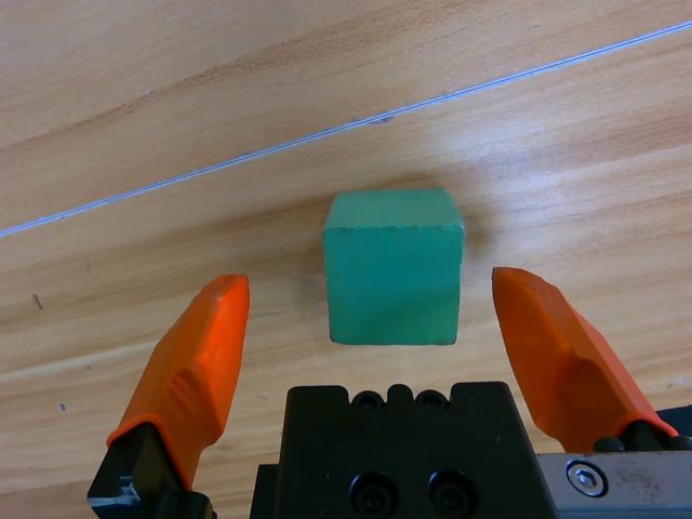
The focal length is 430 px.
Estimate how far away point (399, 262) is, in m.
0.125
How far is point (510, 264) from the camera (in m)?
0.166
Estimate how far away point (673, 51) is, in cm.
13.1
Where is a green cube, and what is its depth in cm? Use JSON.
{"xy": [393, 242], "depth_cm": 12.3}
